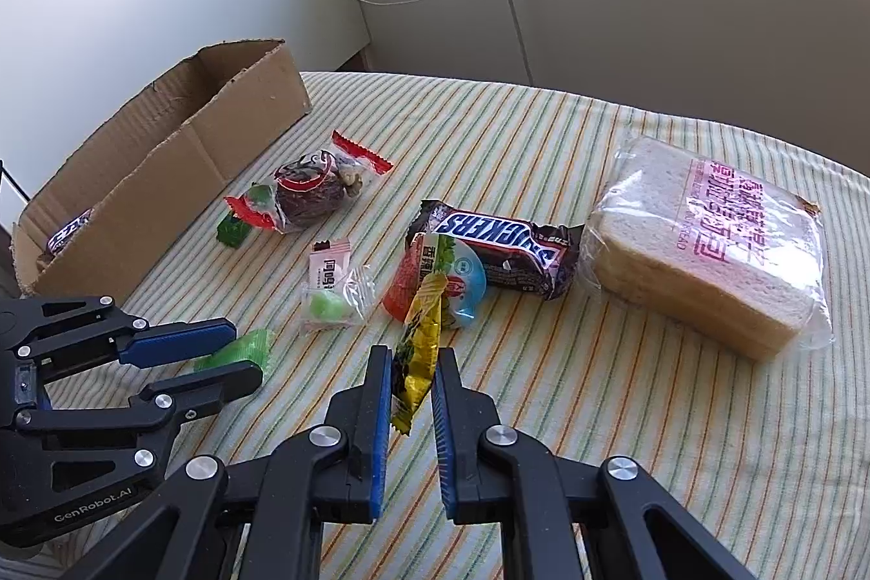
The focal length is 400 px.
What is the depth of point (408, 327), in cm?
11.9
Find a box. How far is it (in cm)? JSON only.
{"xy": [172, 149], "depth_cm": 20.5}
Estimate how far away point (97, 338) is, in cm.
13.5
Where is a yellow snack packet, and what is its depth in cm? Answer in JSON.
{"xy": [416, 350], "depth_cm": 11.0}
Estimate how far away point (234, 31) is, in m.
0.437
